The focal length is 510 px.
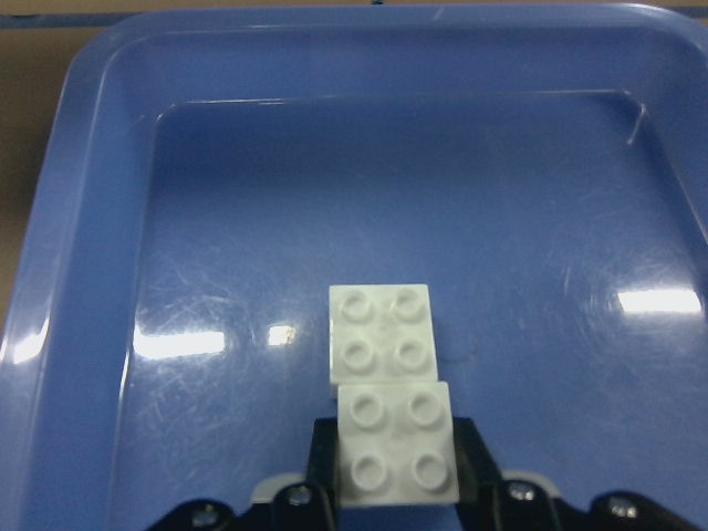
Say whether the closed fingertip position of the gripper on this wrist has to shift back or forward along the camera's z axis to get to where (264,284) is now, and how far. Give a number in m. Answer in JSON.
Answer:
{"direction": "forward", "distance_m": 0.026}

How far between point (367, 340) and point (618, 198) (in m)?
0.128

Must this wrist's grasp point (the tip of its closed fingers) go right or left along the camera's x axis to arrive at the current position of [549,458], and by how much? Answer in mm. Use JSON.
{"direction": "right", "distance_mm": 49}

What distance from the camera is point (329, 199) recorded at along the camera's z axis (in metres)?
0.205

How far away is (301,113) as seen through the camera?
0.741ft

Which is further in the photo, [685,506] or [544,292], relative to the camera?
[544,292]

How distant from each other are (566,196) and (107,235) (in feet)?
0.577

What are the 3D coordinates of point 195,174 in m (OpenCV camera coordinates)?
(-0.067, -0.036, 0.208)

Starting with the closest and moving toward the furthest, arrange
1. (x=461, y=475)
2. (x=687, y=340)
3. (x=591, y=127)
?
(x=461, y=475)
(x=687, y=340)
(x=591, y=127)

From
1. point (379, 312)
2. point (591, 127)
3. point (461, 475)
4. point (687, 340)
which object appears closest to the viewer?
point (461, 475)

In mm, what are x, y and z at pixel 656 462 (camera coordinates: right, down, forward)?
(94, 64, 161)

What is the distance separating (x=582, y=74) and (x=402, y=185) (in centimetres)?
10.3

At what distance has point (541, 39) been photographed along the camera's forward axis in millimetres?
220

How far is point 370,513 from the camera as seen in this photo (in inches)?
5.97

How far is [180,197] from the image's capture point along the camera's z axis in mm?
203

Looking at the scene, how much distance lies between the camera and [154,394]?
166 mm

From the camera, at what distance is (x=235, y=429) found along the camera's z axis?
0.162 metres

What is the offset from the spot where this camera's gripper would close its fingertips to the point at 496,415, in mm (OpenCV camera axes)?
(33, -10, 7)

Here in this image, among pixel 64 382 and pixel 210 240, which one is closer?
pixel 64 382

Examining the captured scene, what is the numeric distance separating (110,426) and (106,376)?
15 mm

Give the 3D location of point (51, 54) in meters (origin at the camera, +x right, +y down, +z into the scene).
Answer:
(-0.145, -0.098, 0.239)

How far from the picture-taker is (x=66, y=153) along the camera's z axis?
173mm

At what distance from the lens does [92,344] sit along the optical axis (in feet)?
0.521

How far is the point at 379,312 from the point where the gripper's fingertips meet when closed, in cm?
4.5

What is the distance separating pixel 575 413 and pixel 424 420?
0.059m

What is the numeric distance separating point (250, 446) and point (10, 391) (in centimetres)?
6.8
